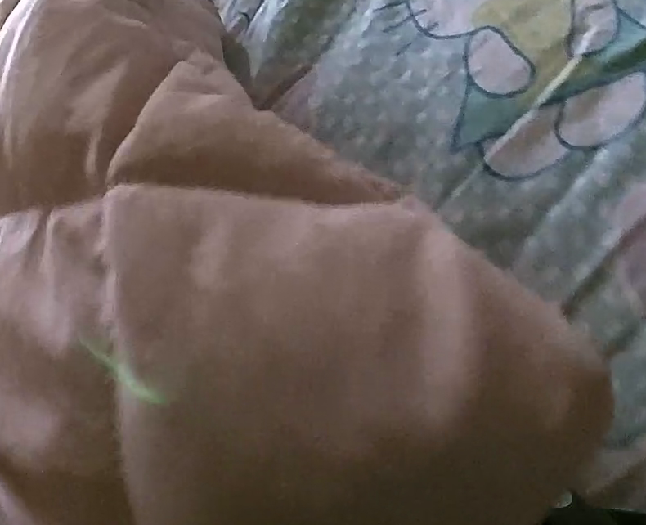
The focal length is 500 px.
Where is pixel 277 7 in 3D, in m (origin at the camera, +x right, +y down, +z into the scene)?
(-0.013, -0.094, 0.169)

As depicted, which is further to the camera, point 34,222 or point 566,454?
point 34,222

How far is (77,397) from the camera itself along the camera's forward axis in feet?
0.232

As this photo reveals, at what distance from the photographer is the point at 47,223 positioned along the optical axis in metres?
0.083

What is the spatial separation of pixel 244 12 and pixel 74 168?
0.126 m

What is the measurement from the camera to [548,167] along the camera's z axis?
10.7cm

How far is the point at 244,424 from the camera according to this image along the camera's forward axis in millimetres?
63

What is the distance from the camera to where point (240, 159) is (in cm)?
8.0

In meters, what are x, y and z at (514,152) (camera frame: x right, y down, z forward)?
(0.047, -0.025, 0.113)

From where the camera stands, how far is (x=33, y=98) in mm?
87

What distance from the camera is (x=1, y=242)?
85 millimetres

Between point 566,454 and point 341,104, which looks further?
point 341,104

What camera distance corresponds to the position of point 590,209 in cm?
9.9

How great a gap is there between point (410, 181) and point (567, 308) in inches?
1.99

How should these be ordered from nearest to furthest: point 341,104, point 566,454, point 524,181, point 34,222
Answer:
point 566,454 < point 34,222 < point 524,181 < point 341,104

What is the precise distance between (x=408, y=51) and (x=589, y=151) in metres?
0.062

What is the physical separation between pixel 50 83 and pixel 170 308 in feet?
0.194

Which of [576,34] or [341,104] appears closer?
[576,34]

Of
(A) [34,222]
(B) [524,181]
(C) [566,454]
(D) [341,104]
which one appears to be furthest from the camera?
(D) [341,104]

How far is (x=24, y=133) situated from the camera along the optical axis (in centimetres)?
8.6

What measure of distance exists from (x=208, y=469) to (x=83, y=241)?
0.044 metres

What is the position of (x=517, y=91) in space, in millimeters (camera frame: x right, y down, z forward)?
(52, -42, 117)
